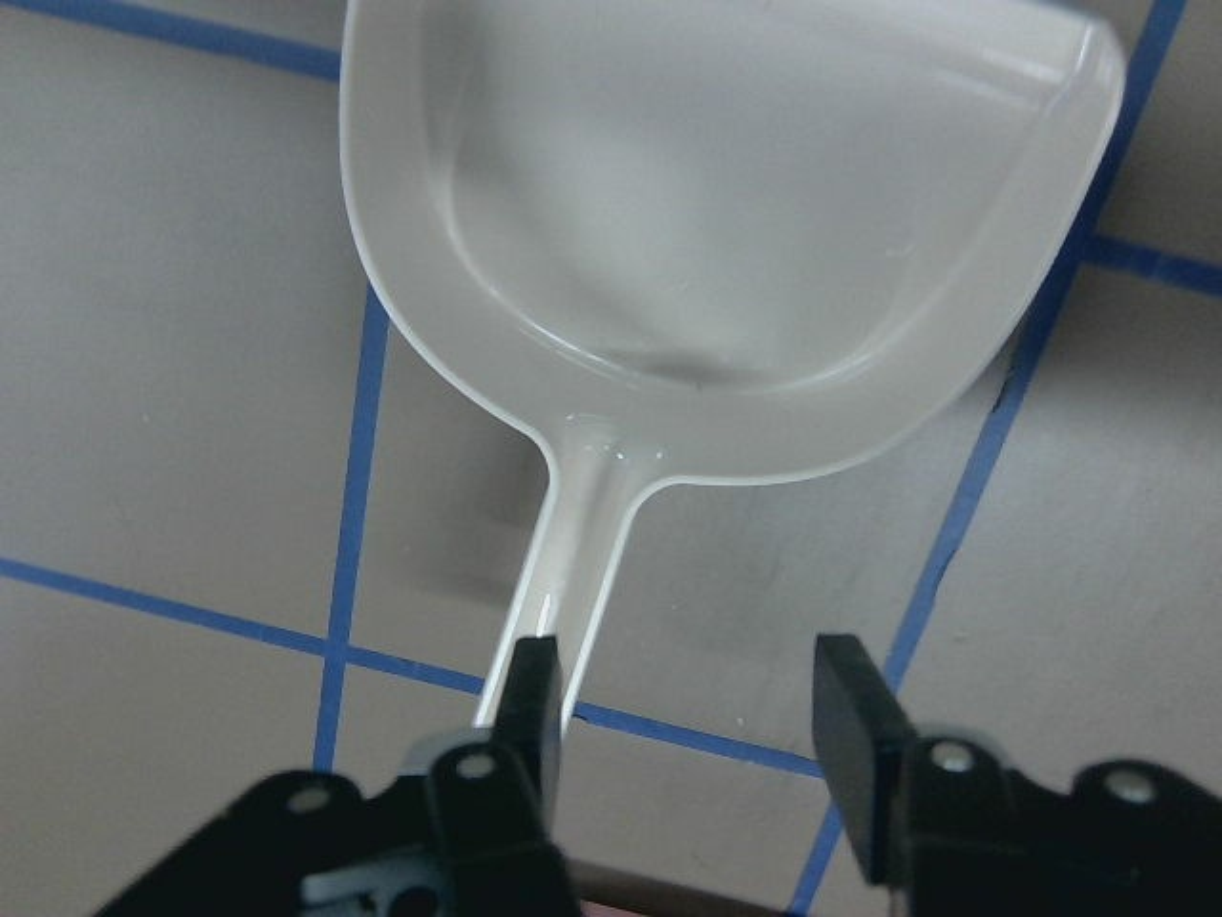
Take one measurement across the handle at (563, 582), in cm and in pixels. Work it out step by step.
Real size ≈ 3.0 cm
Endpoints: (523, 567), (607, 599)
Size in the image = √((607 − 523)² + (599 − 567)²) = 90 px
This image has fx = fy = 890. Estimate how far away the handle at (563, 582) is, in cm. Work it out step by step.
Depth = focal length × real size ÷ size in the image = 890 × 3.0 ÷ 90 = 29.7 cm
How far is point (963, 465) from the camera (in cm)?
34.1
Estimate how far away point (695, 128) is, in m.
0.299
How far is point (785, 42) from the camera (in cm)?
28.6
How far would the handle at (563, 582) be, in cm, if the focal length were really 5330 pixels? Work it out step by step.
Depth = focal length × real size ÷ size in the image = 5330 × 3.0 ÷ 90 = 177.7 cm
